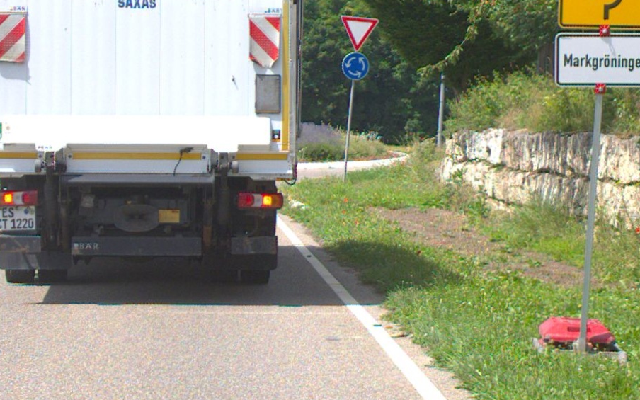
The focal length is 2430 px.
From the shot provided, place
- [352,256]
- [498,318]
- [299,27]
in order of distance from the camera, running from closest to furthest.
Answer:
[498,318]
[299,27]
[352,256]

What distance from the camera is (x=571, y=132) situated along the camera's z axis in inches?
1250

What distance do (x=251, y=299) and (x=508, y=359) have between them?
6.22m

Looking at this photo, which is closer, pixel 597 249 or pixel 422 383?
pixel 422 383

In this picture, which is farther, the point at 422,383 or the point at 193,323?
the point at 193,323

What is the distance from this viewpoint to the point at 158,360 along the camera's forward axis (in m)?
15.3

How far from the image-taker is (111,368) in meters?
14.8

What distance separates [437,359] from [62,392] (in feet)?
9.90

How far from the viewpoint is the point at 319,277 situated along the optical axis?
76.2 ft

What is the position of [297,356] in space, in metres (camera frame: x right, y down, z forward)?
(-0.14, 1.00, 15.60)

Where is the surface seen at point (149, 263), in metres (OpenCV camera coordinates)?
(-1.51, 0.56, 21.47)

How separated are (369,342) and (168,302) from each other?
138 inches

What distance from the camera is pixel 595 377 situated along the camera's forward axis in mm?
13944

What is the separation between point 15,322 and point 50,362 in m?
2.95

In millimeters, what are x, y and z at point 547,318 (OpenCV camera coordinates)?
(1615, 841, 17348)

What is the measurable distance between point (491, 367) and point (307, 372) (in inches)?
50.9

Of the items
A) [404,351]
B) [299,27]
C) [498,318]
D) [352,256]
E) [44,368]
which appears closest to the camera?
[44,368]

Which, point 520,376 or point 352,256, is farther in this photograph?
point 352,256

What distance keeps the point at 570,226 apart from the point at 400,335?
12.6 metres

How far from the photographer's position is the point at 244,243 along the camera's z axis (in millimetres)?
19101

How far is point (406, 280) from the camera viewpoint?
2197 cm

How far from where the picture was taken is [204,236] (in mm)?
21045

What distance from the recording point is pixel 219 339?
1678 cm
